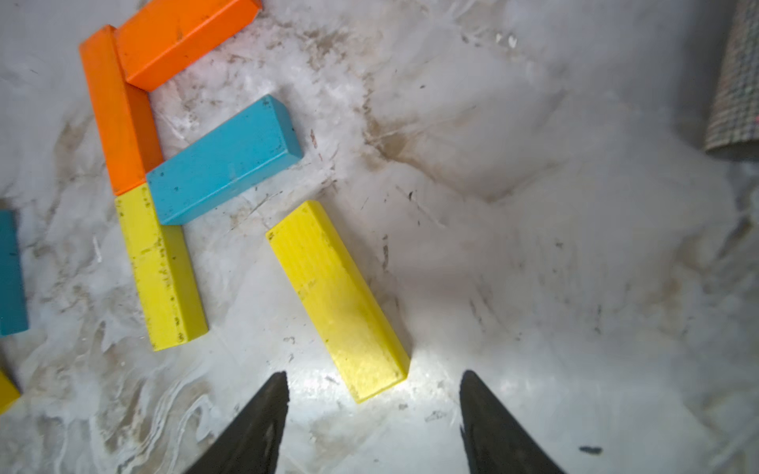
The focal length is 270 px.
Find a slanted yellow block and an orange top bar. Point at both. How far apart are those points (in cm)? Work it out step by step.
Slanted yellow block: pixel (362, 343), depth ~ 12.2 cm
Orange top bar: pixel (175, 30), depth ~ 14.2 cm
Gap across the image ~ 17.9 cm
Depth gap = 14.2 - 12.2 = 2.0 cm
Straight-line distance = sqrt(gap across the image**2 + depth gap**2) = sqrt(17.9**2 + 2.0**2) = 18.0 cm
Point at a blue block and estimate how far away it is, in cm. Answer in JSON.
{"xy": [251, 147], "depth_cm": 13.2}
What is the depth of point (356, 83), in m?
0.132
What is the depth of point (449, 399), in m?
0.127
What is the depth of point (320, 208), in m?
0.132
